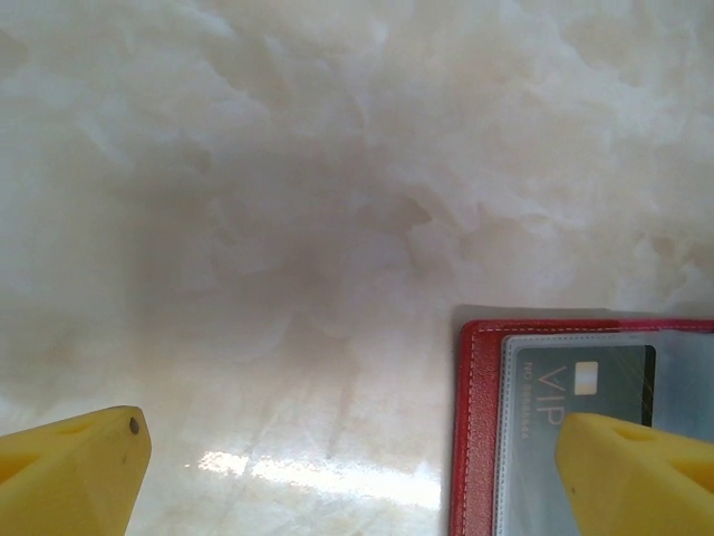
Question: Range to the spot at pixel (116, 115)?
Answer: About 4.8 inches.

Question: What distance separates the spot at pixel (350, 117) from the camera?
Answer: About 5.3 inches.

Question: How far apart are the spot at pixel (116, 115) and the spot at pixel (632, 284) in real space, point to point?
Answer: About 7.0 inches.

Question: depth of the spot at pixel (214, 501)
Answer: About 5.3 inches.

